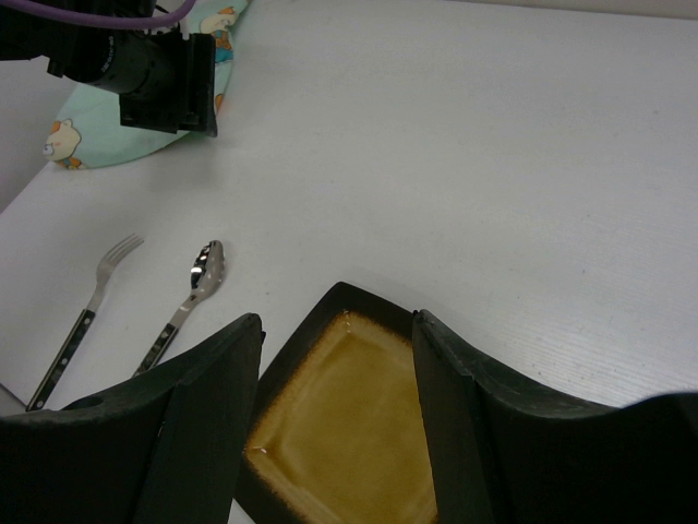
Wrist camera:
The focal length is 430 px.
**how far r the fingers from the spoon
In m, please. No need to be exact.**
0.33 m

